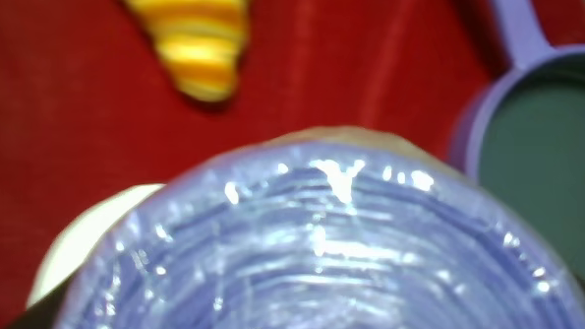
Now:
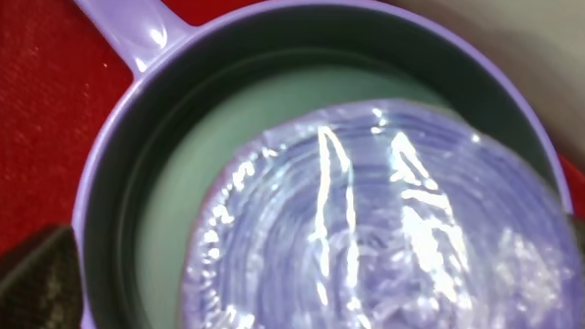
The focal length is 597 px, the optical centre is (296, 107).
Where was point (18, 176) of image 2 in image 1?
[411, 98]
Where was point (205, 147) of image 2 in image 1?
[514, 115]
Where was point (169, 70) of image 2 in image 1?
[533, 69]
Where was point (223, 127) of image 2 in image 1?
[525, 107]
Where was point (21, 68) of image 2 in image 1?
[424, 36]
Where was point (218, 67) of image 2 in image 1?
[541, 73]
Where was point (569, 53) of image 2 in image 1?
out of view
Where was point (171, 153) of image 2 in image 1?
[499, 113]
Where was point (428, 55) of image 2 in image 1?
out of view
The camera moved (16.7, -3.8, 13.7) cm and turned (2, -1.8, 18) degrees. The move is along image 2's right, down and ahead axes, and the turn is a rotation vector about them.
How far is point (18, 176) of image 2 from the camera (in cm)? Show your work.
Match in image 1: (411, 98)
Lens distortion: small
Corrected for the turn = (411, 98) rotated by (-2, 1.8, -18) degrees = (425, 80)
Disparity in x = 425 - 18 = 407 px
Pixels from centre = 425 - 296 = 129 px
Depth = (focal length * move right - pixels from centre * move ahead) / disparity = (597 * 16.7 - 129 * 13.7) / 407 = (9969.9 - 1767.3) / 407 = 8202.6 / 407 = 20.2 cm
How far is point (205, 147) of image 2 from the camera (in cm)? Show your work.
Match in image 1: (514, 115)
Lens distortion: small
Corrected for the turn = (514, 115) rotated by (-2, 1.8, -18) degrees = (530, 64)
Disparity in x = 530 - 205 = 325 px
Pixels from centre = 530 - 296 = 234 px
Depth = (focal length * move right - pixels from centre * move ahead) / disparity = (597 * 16.7 - 234 * 13.7) / 325 = (9969.9 - 3205.8) / 325 = 6764.1 / 325 = 20.8 cm
